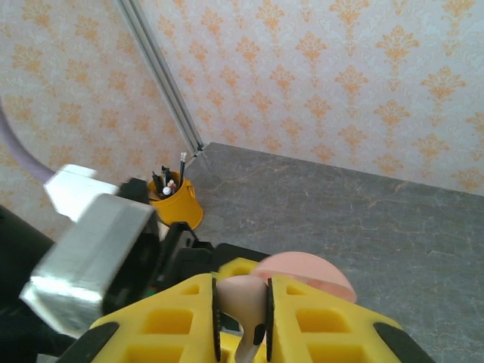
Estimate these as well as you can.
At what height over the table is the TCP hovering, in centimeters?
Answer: About 41.3 centimetres
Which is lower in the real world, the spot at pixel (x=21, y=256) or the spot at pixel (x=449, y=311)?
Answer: The spot at pixel (x=449, y=311)
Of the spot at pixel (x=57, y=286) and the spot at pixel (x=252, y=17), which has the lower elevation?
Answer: The spot at pixel (x=252, y=17)
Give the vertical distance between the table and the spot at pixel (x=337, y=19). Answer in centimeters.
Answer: About 32.6 centimetres
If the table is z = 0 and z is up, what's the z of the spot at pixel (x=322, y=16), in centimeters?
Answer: About 33.4 centimetres
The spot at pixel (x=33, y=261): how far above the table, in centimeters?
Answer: About 39.2 centimetres
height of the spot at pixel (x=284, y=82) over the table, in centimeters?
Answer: About 21.1 centimetres
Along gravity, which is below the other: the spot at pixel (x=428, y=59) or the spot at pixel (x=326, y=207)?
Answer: The spot at pixel (x=326, y=207)
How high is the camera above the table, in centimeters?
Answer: About 50.0 centimetres
